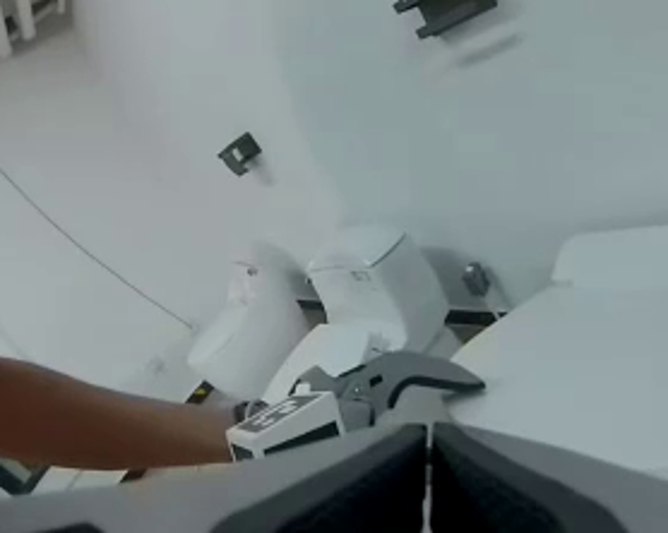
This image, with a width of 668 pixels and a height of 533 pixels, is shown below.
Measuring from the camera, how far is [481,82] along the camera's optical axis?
2.310 feet

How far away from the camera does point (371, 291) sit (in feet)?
3.39

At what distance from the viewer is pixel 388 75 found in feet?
2.83

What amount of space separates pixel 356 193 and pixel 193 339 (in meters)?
1.76

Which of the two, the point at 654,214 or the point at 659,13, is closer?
the point at 659,13

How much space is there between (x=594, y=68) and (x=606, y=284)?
0.43m

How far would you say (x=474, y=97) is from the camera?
740 millimetres

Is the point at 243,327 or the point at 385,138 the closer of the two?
the point at 385,138

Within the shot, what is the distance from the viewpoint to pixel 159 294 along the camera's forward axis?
2.40m

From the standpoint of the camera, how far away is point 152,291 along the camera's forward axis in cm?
238.2

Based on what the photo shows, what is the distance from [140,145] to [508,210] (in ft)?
7.78

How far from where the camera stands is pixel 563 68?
55.7cm

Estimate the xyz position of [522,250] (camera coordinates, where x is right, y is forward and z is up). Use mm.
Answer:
(541, 952, 43)

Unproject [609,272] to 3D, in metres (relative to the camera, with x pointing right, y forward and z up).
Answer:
(0.513, 0.556, -0.016)

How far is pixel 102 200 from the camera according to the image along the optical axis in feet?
7.34

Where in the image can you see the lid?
(647,354)

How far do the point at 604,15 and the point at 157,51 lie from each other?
178.9 cm

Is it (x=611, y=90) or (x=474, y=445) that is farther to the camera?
(x=611, y=90)
